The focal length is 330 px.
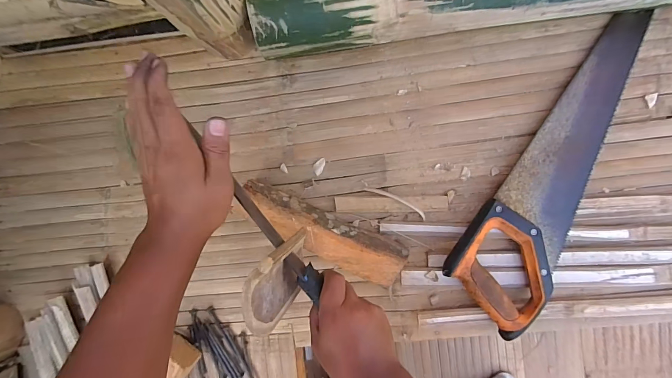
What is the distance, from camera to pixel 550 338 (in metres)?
0.93

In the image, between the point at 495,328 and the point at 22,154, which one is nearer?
the point at 495,328

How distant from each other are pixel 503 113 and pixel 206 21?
0.41 meters

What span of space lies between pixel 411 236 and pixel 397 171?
3.85 inches

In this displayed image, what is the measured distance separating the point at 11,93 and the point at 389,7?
59.1 cm

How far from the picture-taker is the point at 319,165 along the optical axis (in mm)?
495

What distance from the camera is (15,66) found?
515mm

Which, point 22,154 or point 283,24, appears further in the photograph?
point 22,154

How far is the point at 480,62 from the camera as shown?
48.3cm

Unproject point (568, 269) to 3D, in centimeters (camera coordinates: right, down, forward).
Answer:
(32.0, 11.0, 46.0)

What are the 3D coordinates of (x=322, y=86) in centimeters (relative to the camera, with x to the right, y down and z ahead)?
(-2.0, -15.2, 49.5)

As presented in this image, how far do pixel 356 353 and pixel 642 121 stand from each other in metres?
0.50

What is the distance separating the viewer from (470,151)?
486 mm

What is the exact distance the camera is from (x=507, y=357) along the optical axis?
0.95m

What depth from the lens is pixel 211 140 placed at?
0.29 metres

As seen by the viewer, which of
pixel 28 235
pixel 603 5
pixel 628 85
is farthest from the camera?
pixel 28 235

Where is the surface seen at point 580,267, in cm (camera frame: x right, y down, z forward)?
(33.6, 10.8, 46.0)

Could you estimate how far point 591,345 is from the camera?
936mm

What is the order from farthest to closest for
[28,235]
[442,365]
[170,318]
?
[442,365] → [28,235] → [170,318]

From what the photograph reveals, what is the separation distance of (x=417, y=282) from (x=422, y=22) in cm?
34.3

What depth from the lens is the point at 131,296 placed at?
0.895ft

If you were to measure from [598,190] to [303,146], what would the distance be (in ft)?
1.39
